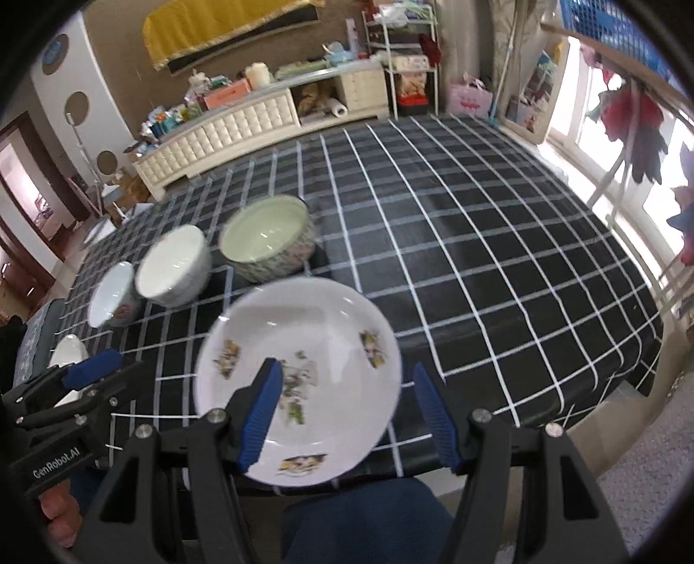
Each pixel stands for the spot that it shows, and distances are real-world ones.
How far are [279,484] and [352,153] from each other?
1.587 feet

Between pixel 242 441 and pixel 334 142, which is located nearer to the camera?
pixel 242 441

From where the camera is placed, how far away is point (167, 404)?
0.23 m

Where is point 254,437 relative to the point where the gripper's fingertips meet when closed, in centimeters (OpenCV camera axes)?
(-3.3, 1.2, -5.3)

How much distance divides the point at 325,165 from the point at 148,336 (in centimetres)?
39.0

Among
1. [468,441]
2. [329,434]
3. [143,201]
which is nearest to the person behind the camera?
[468,441]

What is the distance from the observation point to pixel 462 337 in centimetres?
22.4

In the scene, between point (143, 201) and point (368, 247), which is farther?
point (143, 201)

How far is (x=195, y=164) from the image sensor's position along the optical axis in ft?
4.54

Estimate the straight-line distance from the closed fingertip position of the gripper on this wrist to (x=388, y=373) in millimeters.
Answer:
68

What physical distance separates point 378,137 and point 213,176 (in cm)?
36.8

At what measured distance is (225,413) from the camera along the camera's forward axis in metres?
0.07

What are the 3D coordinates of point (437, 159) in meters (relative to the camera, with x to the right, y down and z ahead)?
(0.150, -0.225, 0.382)

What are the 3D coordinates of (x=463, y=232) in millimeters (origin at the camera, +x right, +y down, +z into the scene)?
(137, -74, 290)

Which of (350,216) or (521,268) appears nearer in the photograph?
(521,268)

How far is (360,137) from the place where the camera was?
0.46 m

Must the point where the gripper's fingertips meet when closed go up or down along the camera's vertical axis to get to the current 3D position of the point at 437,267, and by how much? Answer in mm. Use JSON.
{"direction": "up", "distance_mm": 65}

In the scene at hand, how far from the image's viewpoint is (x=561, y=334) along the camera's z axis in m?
0.20

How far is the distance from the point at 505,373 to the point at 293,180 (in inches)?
16.03

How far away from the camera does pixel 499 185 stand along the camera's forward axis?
328mm

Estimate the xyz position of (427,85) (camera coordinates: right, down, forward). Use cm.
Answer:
(51.7, -135.2, 126.0)

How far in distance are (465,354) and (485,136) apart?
0.46 m

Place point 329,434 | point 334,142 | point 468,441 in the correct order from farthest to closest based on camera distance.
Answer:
point 334,142
point 329,434
point 468,441

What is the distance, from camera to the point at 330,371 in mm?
222

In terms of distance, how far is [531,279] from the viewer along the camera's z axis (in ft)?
0.79

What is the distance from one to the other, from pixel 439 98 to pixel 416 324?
71.11 inches

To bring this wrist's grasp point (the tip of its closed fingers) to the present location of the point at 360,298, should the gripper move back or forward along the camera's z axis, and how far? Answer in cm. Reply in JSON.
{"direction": "forward", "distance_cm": 9.5}
